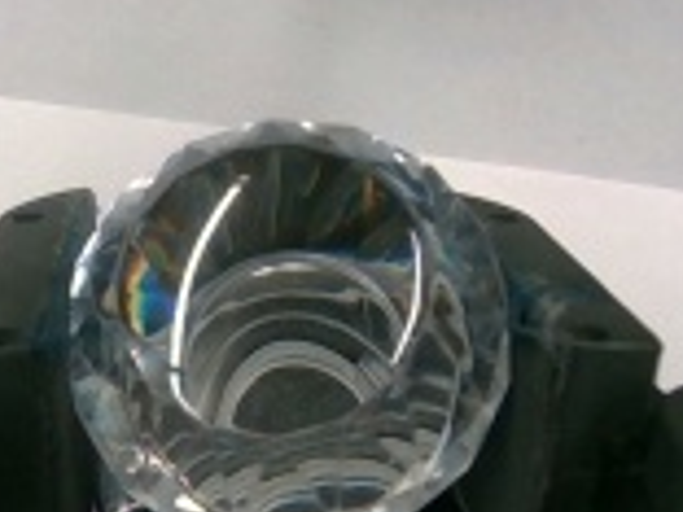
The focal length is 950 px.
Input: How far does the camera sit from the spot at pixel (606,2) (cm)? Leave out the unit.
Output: 16.2
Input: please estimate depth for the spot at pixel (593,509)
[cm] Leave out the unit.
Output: 9.2
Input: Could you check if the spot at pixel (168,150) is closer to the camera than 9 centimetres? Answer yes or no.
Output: no
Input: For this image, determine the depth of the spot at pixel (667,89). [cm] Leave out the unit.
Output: 15.5
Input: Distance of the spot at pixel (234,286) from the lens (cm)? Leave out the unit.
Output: 10.1
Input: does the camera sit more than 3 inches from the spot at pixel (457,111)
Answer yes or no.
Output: yes
